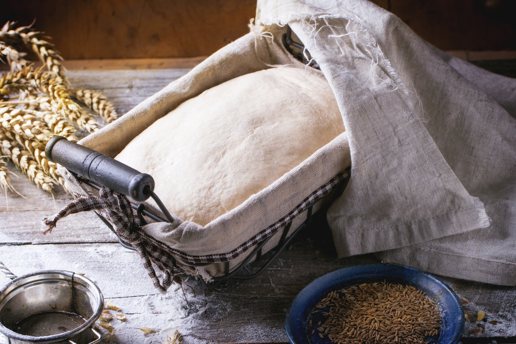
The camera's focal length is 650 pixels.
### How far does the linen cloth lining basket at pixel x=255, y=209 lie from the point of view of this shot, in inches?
23.4 inches

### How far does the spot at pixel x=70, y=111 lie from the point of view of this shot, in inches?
35.3 inches

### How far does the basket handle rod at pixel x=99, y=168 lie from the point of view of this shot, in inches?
22.1 inches

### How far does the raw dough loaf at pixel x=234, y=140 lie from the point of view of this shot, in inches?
26.1 inches

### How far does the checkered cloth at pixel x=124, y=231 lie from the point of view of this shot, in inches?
22.7 inches

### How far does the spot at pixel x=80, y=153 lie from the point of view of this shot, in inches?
23.0 inches

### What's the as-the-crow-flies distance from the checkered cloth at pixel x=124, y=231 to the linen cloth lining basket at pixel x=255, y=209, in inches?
4.7 inches

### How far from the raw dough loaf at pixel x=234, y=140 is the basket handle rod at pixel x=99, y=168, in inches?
6.1 inches

